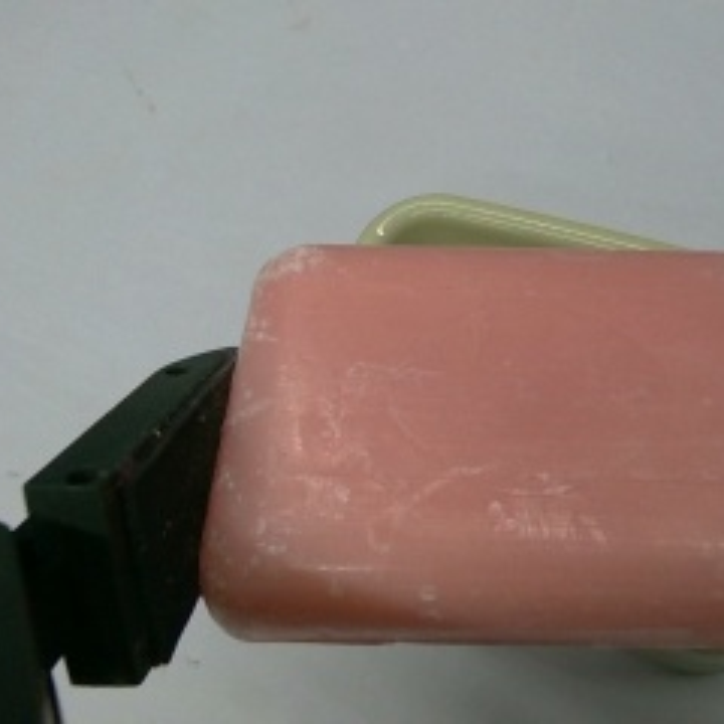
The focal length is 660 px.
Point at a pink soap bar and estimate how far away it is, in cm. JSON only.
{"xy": [526, 460], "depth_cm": 7.6}
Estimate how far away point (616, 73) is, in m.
0.23
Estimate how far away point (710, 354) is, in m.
0.08
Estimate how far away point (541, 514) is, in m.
0.07
